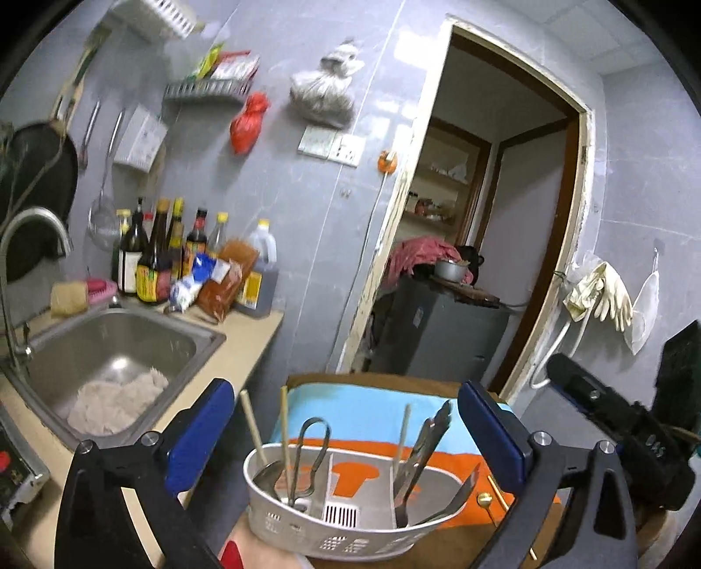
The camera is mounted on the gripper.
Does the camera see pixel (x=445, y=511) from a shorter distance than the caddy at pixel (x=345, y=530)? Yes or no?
No.
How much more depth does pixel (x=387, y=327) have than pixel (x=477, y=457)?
131.0 cm.
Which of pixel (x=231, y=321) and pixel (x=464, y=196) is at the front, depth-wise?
Pixel (x=231, y=321).
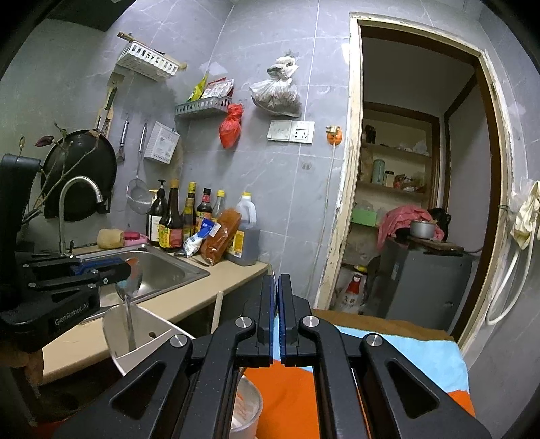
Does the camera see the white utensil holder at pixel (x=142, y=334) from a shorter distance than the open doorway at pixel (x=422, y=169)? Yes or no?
Yes.
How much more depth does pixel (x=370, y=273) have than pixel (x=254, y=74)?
79.2 cm.
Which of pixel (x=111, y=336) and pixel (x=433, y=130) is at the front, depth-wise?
Pixel (x=111, y=336).
